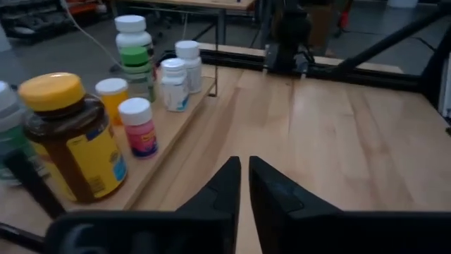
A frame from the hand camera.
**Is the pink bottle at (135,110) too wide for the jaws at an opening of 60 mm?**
Nope.

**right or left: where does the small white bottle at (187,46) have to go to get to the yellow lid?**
left

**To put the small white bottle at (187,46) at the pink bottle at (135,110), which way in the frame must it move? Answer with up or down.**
down

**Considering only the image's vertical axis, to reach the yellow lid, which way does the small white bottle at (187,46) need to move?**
down

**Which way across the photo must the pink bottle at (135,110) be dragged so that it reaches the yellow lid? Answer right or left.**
left

